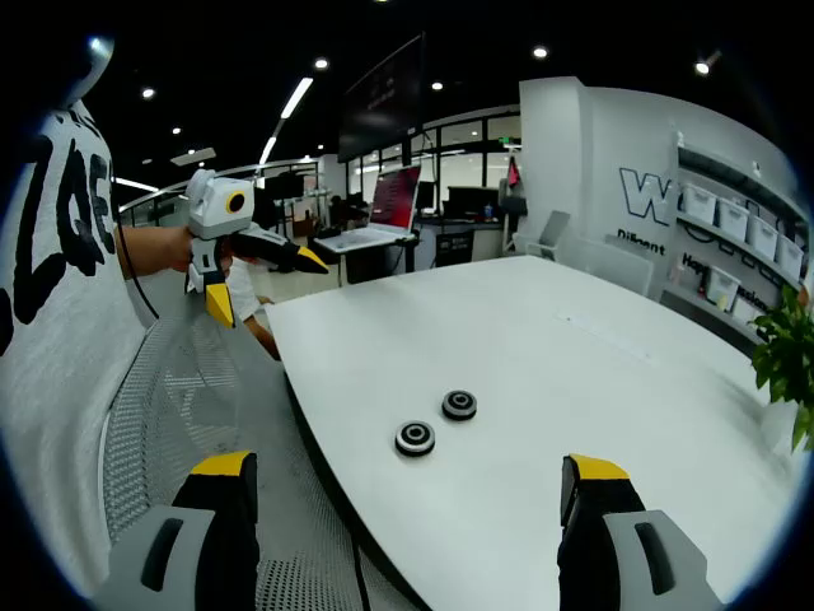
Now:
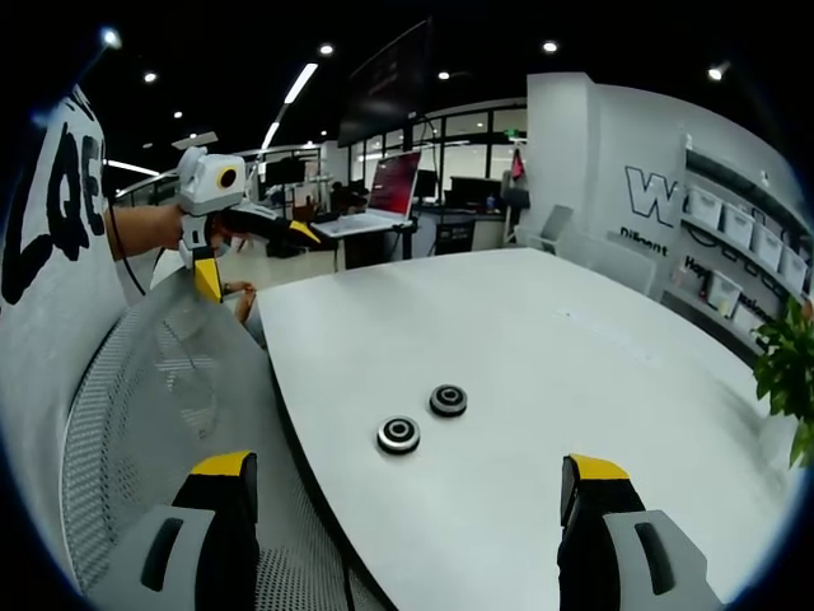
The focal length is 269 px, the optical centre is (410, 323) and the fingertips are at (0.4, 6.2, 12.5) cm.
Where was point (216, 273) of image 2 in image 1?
[228, 298]
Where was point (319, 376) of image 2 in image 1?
[334, 386]
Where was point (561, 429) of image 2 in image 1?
[565, 430]
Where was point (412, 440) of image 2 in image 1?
[428, 442]
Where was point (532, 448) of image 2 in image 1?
[539, 448]
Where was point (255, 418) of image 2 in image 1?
[273, 429]
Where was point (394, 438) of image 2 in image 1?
[411, 441]
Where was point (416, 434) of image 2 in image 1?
[431, 437]
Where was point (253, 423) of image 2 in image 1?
[271, 434]
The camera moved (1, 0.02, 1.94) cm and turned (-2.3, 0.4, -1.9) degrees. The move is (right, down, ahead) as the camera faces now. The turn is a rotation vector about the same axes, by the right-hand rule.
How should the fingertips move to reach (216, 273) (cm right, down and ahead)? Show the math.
In image 1: (228, 298)
Lens distortion: too large to triangulate
Estimated depth ≈ 20.2 cm
Right of the camera ≈ -18.1 cm
Down from the camera ≈ -4.7 cm
From the fingertips = (right, down, depth) - fingertips = (-18.1, -4.7, 20.2) - (0.4, 6.2, 12.5) = (-18.5, -10.9, 7.7) cm
Would the fingertips close on that exact spot? no
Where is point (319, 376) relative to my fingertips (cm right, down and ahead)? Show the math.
In image 1: (334, 386)
Lens distortion: small
Without the rotation = (334, 386) rotated by (2.3, -0.4, 1.9) degrees = (331, 372)
Parallax in x = 331 - 319 = 12 px
Pixels from centre = 331 - 410 = -79 px
Depth = (focal length · move right - pixels from centre · move ahead) / parallax = (269 · 1 - (-79) · 1.94) / 12 = (269 - (-153.26)) / 12 = 422.26 / 12 = 35.2 cm
Right of the camera ≈ -12.4 cm
Down from the camera ≈ 7.3 cm
From the fingertips = (right, down, depth) - fingertips = (-12.4, 7.3, 35.2) - (0.4, 6.2, 12.5) = (-12.8, 1.1, 22.7) cm
Would the fingertips close on that exact spot? no
